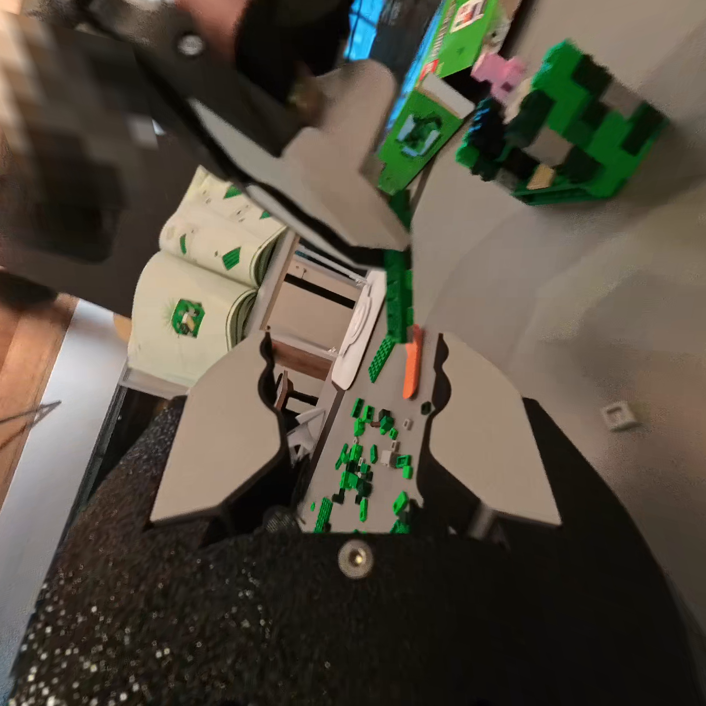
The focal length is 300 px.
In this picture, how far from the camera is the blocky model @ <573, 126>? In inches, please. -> I'd say 4.8 inches.
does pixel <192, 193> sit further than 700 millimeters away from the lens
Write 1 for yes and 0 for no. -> 0
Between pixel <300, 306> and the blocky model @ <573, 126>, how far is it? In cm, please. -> Just about 386.5 centimeters.
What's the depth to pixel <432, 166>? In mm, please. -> Pixel <432, 166> sits about 443 millimeters away.
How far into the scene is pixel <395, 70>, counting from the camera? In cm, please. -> Pixel <395, 70> sits about 337.6 centimeters away.
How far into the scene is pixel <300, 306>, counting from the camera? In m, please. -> Around 3.873 meters.
